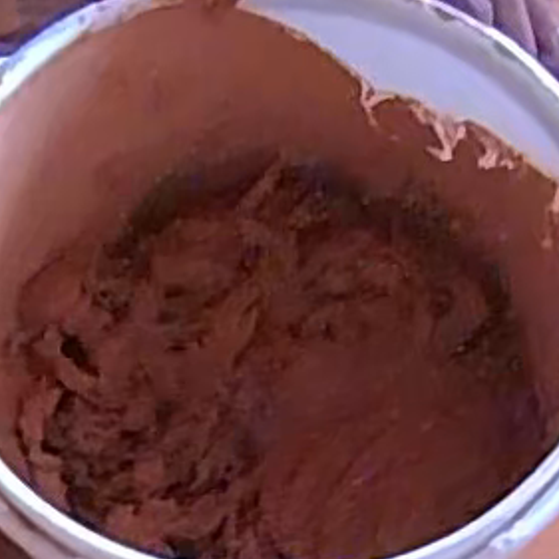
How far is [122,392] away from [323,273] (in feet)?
0.257

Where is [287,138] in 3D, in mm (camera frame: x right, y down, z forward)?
(3, -47, 402)

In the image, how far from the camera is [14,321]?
1.221ft

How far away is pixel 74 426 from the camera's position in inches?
14.45

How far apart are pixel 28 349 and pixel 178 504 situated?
6.7 centimetres

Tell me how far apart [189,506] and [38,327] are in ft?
0.240

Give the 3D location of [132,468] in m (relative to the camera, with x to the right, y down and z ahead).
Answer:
(-0.045, 0.058, 0.366)

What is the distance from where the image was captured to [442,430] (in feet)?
1.239

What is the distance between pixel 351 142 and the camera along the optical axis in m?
0.402

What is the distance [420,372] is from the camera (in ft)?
1.266

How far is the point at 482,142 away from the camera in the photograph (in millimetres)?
358

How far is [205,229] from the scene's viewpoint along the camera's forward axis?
39.9cm

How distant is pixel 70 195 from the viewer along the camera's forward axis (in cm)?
38.5

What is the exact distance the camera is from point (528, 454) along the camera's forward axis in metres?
0.369

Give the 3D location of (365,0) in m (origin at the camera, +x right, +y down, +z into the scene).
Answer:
(0.023, -0.076, 0.332)
